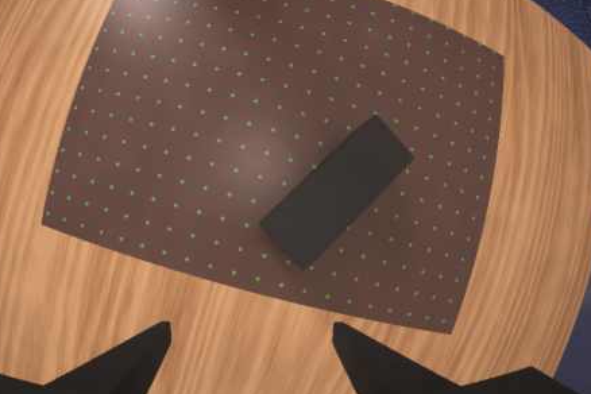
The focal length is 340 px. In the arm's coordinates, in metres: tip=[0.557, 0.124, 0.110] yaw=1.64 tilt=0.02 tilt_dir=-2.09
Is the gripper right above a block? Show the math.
Block: at (336, 192)
Spot straight below the gripper: (254, 269)
Error right in the image ≈ 0.051 m
Error up in the image ≈ 0.058 m
Image right, in the arm's axes = (cos(yaw), sin(yaw)) = (cos(1.64), sin(1.64)) = (-0.069, 0.998)
Image up, in the arm's axes = (-sin(yaw), cos(yaw)) = (-0.998, -0.069)
Move = error right · image right + error up · image up = 0.051 · (-0.069, 0.998) + 0.058 · (-0.998, -0.069) = (-0.061, 0.047) m
Goal = tip + move = (0.557, 0.124) + (-0.061, 0.047) = (0.496, 0.171) m
Length of the move = √((-0.061)² + 0.047²) = 0.077 m
Lined up (within 0.02 m)? 0.077 ≥ 0.02, so no
